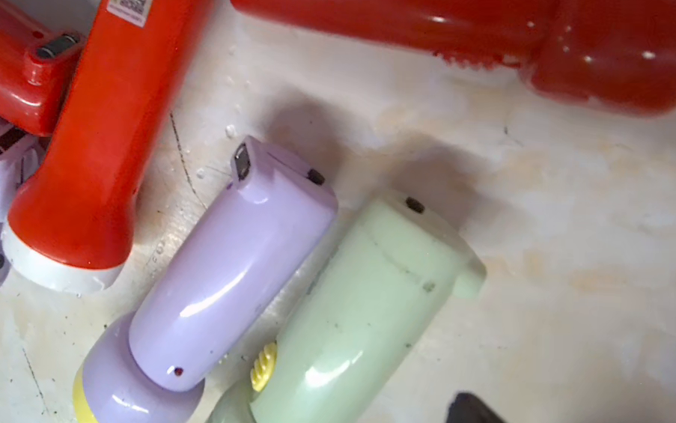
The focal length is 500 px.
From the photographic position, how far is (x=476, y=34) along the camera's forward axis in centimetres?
14.1

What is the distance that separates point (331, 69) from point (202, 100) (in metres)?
0.050

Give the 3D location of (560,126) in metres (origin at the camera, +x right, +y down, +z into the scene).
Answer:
(0.068, -0.027, 0.180)

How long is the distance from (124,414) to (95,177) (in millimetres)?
80

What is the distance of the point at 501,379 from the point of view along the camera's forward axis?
0.686 ft

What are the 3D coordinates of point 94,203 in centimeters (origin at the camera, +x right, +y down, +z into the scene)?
(-8.5, -0.2, 16.3)

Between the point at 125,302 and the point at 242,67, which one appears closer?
the point at 242,67

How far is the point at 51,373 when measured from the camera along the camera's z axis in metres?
0.232

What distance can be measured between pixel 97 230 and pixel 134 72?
54mm

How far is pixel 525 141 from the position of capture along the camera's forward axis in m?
0.182

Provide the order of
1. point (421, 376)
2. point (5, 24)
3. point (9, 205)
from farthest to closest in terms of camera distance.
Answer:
1. point (421, 376)
2. point (9, 205)
3. point (5, 24)

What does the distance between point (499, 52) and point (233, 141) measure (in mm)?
95

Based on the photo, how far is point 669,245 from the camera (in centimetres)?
18.9

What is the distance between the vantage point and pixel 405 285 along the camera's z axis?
0.163m

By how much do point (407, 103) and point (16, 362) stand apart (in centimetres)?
21.8

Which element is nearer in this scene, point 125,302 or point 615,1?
point 615,1

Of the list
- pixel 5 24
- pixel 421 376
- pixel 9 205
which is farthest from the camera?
pixel 421 376

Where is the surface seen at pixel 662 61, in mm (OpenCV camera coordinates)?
(72, -33, 133)

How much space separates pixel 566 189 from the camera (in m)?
0.186

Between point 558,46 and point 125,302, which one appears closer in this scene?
point 558,46

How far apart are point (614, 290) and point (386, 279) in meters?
0.080

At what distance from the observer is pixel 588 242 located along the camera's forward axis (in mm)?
191

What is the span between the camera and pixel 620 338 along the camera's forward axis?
0.200m
